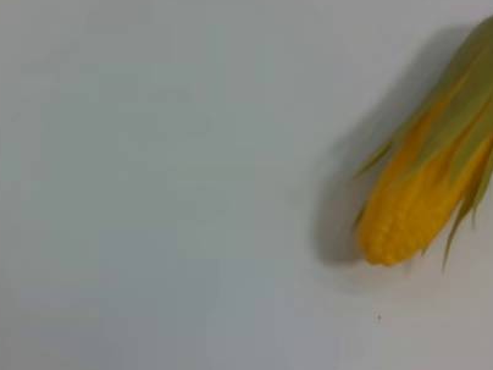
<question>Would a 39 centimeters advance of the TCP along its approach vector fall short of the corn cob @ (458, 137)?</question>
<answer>No</answer>
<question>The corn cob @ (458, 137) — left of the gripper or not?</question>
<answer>No</answer>
